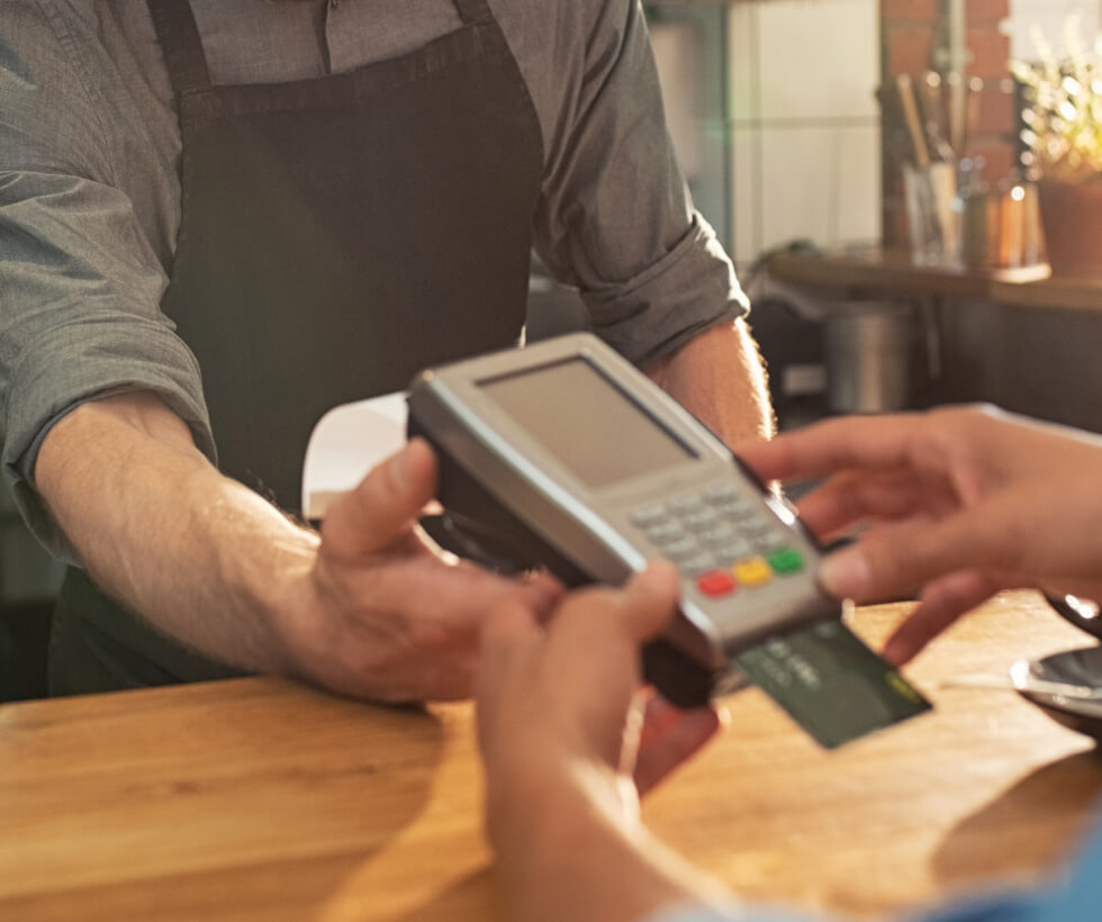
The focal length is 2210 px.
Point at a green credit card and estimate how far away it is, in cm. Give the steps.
Position in the image: (831, 684)
Edge pixels: (739, 654), (919, 713)
Size in the image = √((919 - 739)² + (713 - 654)²) = 189 px
True size ≈ 7.3 cm
Distance = focal length × true size / size in the image = 2210 × 7.3 / 189 = 85.4 cm
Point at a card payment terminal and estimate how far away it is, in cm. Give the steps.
Position in the image: (614, 499)
Edge pixels: (425, 371), (806, 624)
Size in the image = √((806 - 425)² + (624 - 371)²) = 457 px
True size ≈ 18.7 cm
Distance = focal length × true size / size in the image = 2210 × 18.7 / 457 = 90.4 cm
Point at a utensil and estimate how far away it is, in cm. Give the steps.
Position in the image: (912, 119)
Edge pixels: (901, 73), (924, 168)
Size in the image = √((924 - 901)² + (168 - 73)²) = 98 px
True size ≈ 10.6 cm
Distance = focal length × true size / size in the image = 2210 × 10.6 / 98 = 239.0 cm
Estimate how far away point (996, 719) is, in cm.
95.0
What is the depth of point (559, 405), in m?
0.928
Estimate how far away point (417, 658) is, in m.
0.953
